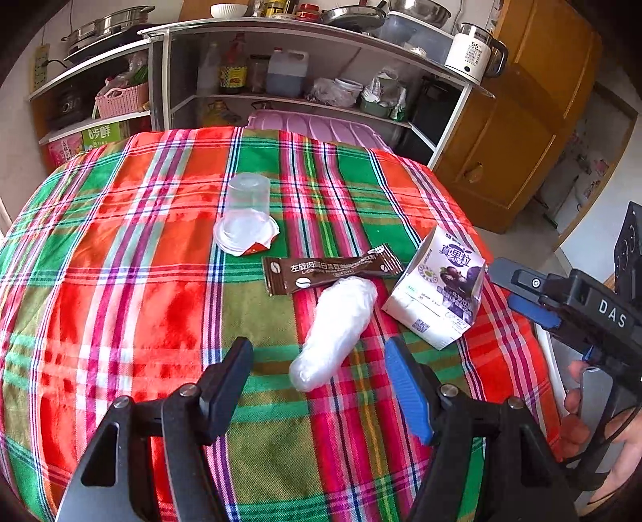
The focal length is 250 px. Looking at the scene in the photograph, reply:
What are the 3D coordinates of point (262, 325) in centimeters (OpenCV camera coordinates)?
(-3.0, 2.7, 13.3)

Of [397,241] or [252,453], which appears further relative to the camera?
[397,241]

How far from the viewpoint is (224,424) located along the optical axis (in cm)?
7.1

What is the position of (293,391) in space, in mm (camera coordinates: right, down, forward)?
(-12, 58, 114)

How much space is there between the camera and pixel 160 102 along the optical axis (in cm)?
52.7

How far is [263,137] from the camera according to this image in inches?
9.33

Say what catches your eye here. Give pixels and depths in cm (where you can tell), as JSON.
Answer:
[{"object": "crumpled clear plastic wrapper", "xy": [337, 329]}, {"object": "brown coffee sachet", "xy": [330, 270], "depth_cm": 15.7}, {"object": "clear plastic cup", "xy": [246, 209]}, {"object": "purple-and-white juice carton", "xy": [439, 290], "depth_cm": 12.4}]

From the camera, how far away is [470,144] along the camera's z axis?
0.86 meters

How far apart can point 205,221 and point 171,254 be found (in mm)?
38

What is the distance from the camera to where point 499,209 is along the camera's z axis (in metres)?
1.16

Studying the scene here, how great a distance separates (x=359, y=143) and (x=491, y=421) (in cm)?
90.0

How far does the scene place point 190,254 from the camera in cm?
14.9

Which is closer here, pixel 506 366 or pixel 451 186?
pixel 506 366

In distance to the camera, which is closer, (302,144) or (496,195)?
(302,144)

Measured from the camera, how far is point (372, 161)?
0.879 feet

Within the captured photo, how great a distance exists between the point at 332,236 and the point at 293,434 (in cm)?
13.9

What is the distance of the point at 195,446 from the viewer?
49mm

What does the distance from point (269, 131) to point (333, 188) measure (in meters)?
0.11
